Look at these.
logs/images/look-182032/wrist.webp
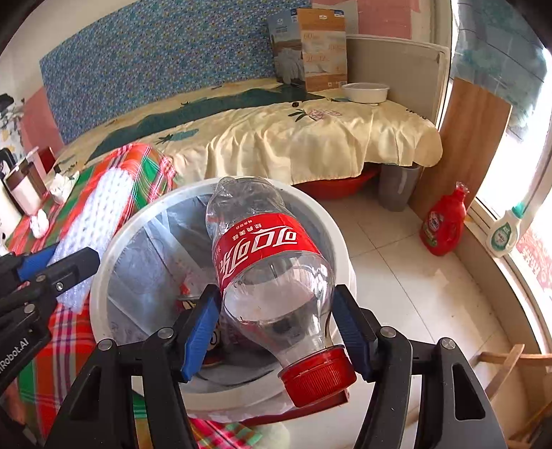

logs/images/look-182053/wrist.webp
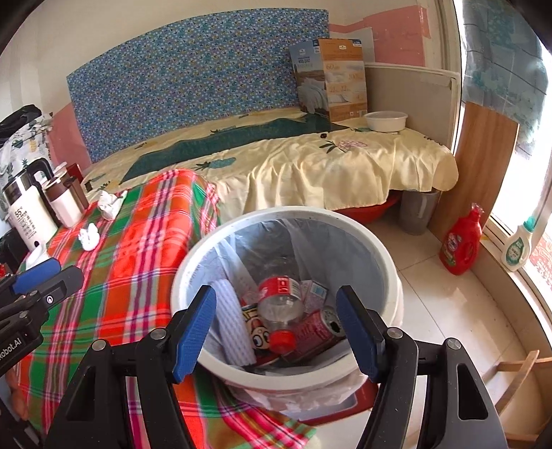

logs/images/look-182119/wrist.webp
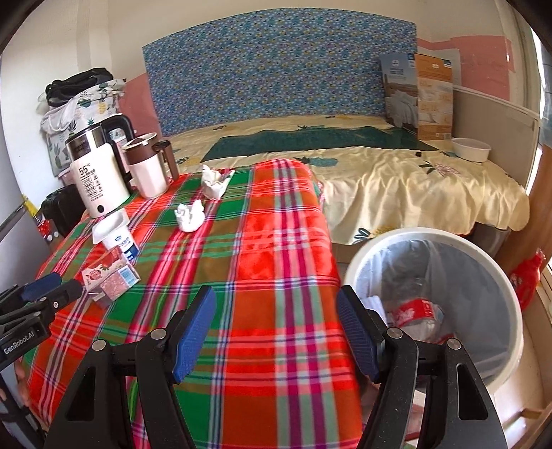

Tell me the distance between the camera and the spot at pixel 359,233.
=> The depth is 0.621 metres.
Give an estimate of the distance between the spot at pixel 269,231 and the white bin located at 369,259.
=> That's roughly 0.133 metres.
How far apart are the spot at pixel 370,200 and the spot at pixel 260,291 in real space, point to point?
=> Around 0.481 metres.
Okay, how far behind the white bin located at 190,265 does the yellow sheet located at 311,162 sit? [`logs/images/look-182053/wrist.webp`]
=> By about 0.404 metres.
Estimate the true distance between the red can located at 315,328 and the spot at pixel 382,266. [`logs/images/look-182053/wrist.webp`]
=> 0.104 metres or so.
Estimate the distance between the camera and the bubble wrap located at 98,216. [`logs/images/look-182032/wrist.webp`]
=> Estimated at 0.233 metres.
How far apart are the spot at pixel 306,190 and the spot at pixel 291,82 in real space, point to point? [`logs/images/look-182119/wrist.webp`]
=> Estimated: 1.223 metres.
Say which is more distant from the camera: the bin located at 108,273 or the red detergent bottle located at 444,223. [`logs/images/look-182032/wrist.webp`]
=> The red detergent bottle is farther.
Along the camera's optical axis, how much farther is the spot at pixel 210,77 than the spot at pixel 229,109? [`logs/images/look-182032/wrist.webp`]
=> Around 0.329 metres, I think.
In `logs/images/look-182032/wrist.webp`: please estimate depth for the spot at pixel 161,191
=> That's 0.431 metres.
